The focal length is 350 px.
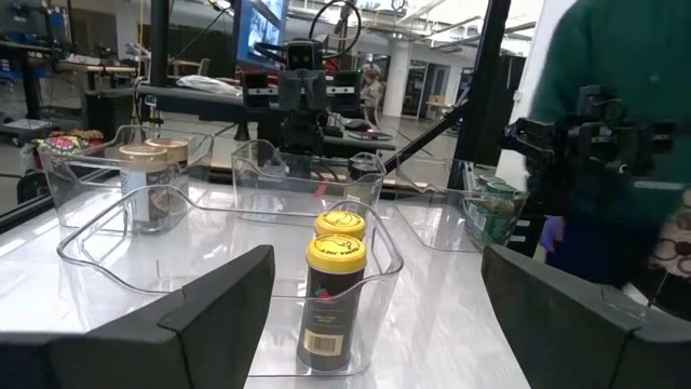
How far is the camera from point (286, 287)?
415 mm

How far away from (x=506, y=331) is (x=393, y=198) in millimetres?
711

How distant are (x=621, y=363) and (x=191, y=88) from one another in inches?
49.48

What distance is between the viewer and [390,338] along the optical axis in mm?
354

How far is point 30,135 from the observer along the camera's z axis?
11.521ft

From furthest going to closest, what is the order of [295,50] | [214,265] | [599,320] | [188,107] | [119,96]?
[119,96], [188,107], [295,50], [214,265], [599,320]

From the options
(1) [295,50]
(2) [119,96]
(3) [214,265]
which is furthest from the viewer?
(2) [119,96]

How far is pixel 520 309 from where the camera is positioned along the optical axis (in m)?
0.086

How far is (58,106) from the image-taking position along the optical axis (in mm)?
4144

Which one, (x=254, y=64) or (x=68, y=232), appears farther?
(x=254, y=64)

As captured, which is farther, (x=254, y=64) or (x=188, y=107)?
(x=254, y=64)

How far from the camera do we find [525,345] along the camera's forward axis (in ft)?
0.278

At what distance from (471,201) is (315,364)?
1.307 ft

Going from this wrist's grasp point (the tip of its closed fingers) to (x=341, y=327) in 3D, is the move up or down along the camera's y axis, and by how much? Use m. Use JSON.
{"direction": "down", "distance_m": 0.087}

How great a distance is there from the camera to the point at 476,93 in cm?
74.5

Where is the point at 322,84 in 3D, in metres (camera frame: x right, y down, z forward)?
(-0.041, -0.178, 0.549)

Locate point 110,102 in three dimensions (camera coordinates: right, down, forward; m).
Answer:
(-2.666, -1.078, 3.884)

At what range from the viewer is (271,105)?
575 millimetres

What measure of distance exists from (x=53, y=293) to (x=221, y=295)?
0.400 metres

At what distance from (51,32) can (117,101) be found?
98.1 centimetres

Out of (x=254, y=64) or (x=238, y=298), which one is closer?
(x=238, y=298)

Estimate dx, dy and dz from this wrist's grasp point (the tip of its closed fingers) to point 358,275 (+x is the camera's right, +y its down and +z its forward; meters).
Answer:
(-0.002, 0.041, 0.164)

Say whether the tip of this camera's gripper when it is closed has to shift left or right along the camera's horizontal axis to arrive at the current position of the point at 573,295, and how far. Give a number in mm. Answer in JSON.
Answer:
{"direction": "right", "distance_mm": 36}

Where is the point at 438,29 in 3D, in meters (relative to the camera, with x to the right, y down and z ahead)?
(1.219, -2.268, 4.683)

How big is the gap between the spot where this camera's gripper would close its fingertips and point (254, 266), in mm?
40

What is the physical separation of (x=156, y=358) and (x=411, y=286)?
42.6cm

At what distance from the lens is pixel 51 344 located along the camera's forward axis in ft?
0.118
